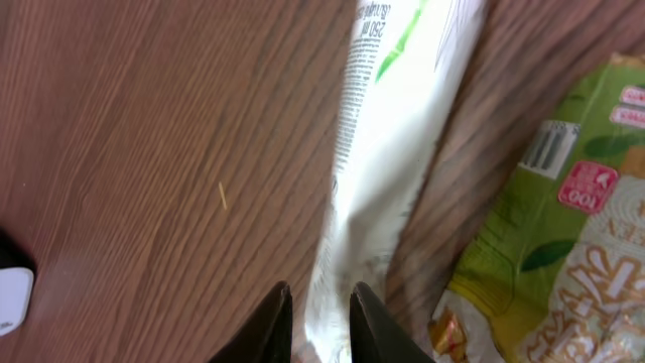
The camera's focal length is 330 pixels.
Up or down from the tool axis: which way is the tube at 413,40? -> It's up in the gripper's frame.
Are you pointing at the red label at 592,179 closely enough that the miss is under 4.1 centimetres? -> Nope
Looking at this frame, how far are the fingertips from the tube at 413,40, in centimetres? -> approx 10.4 centimetres
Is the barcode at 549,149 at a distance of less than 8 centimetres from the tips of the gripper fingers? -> Nope
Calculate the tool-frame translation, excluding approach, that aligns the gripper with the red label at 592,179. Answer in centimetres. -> Go 8.8 centimetres right and 2.8 centimetres up.
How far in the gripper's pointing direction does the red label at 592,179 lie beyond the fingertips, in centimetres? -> 2.4 centimetres along the approach axis.
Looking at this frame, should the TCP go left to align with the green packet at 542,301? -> Nope
